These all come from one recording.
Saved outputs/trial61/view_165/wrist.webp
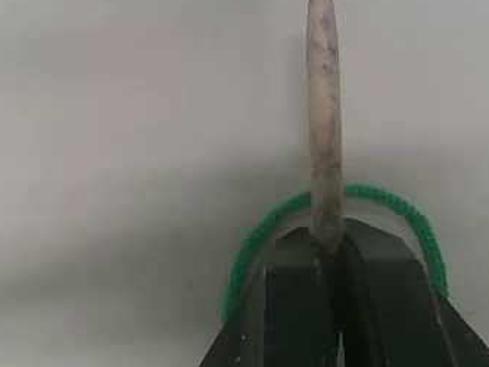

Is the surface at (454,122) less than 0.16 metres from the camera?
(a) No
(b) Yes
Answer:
(b) Yes
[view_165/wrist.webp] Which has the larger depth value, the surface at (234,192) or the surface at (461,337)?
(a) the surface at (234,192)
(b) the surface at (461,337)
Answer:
(a) the surface at (234,192)
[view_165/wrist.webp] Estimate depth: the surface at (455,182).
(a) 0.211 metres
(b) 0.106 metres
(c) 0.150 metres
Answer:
(b) 0.106 metres
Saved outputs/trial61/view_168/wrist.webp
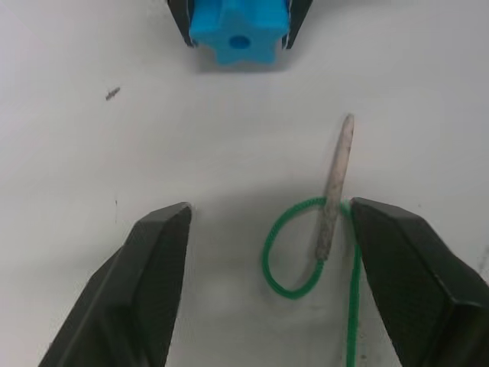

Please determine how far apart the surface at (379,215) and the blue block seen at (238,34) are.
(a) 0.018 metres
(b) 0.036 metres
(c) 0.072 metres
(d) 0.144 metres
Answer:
(c) 0.072 metres
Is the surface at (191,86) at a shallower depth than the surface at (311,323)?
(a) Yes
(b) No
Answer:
(b) No
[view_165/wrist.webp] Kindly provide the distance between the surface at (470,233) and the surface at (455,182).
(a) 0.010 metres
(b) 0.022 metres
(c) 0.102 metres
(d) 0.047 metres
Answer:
(a) 0.010 metres
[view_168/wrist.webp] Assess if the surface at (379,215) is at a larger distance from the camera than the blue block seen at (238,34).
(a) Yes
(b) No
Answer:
(b) No
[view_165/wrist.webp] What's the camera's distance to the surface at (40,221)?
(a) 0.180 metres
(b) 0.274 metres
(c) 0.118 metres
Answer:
(c) 0.118 metres
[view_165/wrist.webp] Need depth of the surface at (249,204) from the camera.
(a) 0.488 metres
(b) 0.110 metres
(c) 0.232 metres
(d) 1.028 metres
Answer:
(b) 0.110 metres
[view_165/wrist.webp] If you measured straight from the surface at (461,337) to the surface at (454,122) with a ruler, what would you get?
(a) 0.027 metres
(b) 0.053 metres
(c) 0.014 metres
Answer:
(b) 0.053 metres
